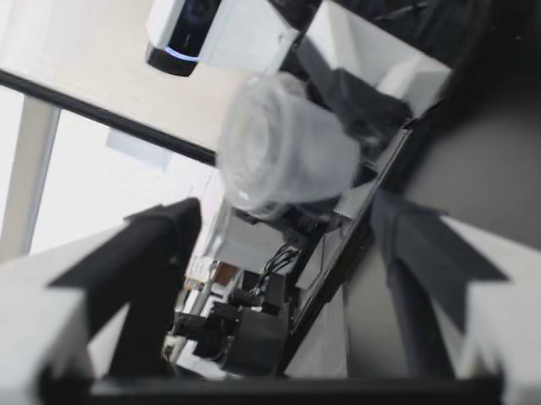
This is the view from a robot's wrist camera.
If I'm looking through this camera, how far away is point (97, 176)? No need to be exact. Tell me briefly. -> It's about 8 feet away.
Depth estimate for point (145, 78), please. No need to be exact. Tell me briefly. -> Close to 4 feet.
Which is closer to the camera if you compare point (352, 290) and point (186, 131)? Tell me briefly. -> Point (352, 290) is closest.
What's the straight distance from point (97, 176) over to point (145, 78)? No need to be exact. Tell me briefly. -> Estimated: 4 feet.
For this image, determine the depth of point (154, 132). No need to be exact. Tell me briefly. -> The camera is 4 feet from point (154, 132).
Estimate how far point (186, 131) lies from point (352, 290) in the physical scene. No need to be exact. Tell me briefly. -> Close to 2 feet.
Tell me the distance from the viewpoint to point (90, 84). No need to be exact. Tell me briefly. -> Maybe 4 feet.
